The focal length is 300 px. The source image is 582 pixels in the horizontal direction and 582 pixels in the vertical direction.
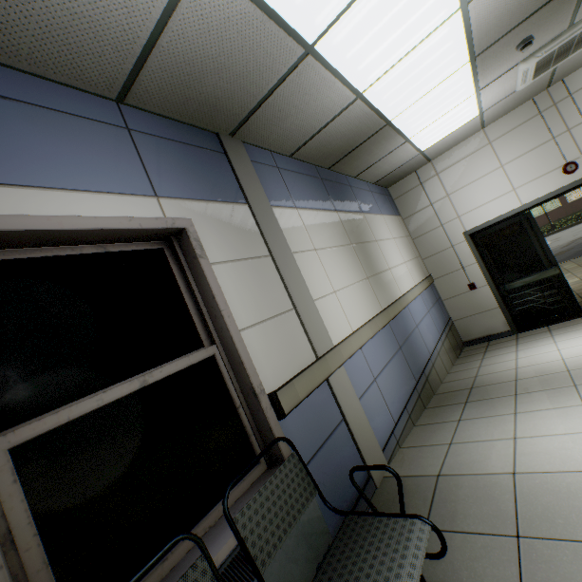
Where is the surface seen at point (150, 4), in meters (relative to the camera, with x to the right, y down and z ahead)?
(-0.72, -1.46, 1.56)

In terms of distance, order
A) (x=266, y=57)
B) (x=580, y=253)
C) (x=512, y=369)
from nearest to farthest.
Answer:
(x=266, y=57) < (x=512, y=369) < (x=580, y=253)

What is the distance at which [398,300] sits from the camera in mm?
4436

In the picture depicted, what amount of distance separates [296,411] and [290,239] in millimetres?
1580

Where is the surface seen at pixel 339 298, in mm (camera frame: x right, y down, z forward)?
(520, 83, 3250)

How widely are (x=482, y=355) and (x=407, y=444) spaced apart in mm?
3236

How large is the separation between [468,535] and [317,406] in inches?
44.7

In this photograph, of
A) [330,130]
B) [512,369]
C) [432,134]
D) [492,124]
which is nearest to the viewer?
[330,130]

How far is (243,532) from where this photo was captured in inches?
53.0

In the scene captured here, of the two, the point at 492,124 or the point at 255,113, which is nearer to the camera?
the point at 255,113

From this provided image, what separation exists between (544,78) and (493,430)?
5356 millimetres

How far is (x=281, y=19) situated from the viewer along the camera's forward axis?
76.6 inches

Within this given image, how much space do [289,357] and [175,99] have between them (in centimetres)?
204

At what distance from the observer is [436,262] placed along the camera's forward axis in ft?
21.6

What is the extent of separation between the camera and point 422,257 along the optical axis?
673cm

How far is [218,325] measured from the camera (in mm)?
1997

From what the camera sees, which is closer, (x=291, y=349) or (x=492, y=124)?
(x=291, y=349)

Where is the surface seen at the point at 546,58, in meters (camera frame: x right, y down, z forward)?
(3.29, -3.00, 3.89)

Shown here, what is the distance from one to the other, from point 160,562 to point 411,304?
4.58 m

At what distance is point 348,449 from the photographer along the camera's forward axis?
7.93 feet

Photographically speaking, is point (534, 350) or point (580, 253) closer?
point (534, 350)

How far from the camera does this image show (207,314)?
6.63 feet

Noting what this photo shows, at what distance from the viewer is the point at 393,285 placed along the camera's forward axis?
4.70m
